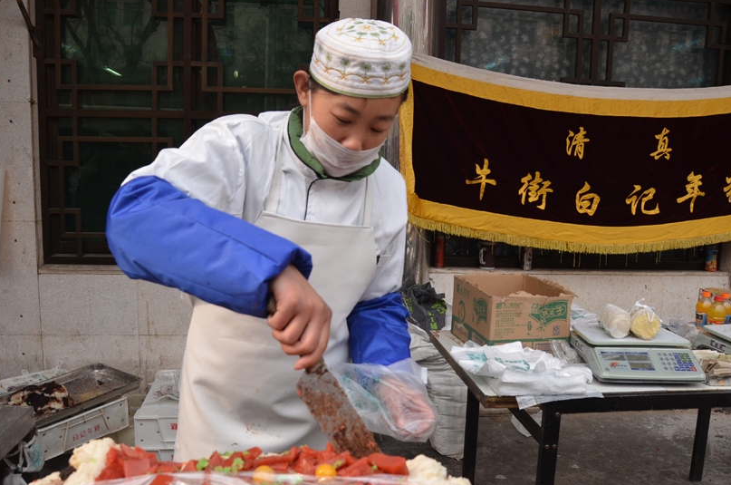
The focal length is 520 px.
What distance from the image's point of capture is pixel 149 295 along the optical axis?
402 centimetres

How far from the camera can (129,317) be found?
4.03m

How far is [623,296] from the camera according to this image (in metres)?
4.56

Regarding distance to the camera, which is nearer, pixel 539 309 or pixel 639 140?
pixel 539 309

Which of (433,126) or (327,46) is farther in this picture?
(433,126)

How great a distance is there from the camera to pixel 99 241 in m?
4.10

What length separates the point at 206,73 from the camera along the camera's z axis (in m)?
3.96

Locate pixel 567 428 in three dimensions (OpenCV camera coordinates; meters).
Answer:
(1.61, 1.48, 4.11)

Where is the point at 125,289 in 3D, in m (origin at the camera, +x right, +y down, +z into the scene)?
(-1.87, 0.37, 3.99)

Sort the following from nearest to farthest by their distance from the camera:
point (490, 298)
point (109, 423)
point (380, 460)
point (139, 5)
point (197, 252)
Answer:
1. point (197, 252)
2. point (380, 460)
3. point (490, 298)
4. point (109, 423)
5. point (139, 5)

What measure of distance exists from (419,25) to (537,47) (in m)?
1.23

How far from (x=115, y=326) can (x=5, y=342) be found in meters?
0.84

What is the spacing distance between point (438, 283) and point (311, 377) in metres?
3.23

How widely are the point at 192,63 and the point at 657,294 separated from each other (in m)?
4.37

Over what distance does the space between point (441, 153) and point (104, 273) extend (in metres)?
2.74

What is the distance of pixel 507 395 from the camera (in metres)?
2.32

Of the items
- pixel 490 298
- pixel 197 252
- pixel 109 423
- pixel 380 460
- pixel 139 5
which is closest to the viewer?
pixel 197 252

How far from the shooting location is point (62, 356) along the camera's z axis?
401cm

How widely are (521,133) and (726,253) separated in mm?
2448

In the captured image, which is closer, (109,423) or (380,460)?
(380,460)

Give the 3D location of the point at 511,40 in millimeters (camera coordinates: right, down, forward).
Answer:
(1219, -1688, 4361)

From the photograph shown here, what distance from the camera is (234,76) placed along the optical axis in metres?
4.07

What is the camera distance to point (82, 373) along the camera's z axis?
12.3ft
